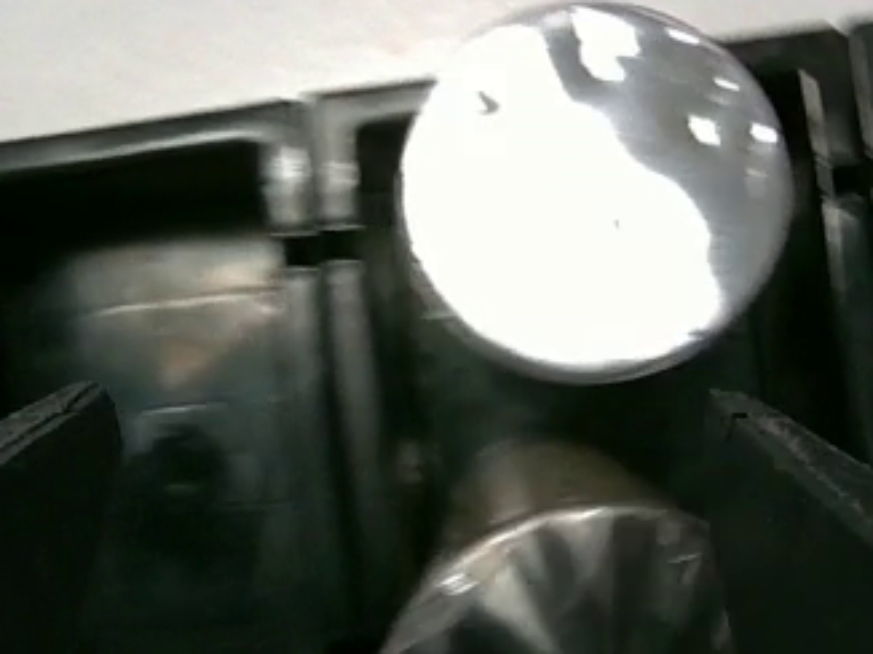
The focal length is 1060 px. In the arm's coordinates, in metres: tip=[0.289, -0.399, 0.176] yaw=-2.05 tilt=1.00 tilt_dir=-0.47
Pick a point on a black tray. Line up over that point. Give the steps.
Black tray: at (65, 314)
Spot straight below the gripper: (439, 412)
Offset right in the image ≈ -0.113 m
Offset up in the image ≈ 0.029 m
Image right, in the arm's axes = (cos(yaw), sin(yaw)) = (cos(-2.05), sin(-2.05)) = (-0.461, -0.887)
Image up, in the arm's axes = (-sin(yaw), cos(yaw)) = (0.887, -0.461)
Move = offset right × image right + offset up × image up = -0.113 × (-0.461, -0.887) + 0.029 × (0.887, -0.461) = (0.078, 0.087) m
Target = tip + move = (0.289, -0.399) + (0.078, 0.087) = (0.367, -0.312) m
Length of the move = √(0.078² + 0.087²) = 0.117 m
Lined up to begin with (within 0.02 m)? 0.117 ≥ 0.02, so no
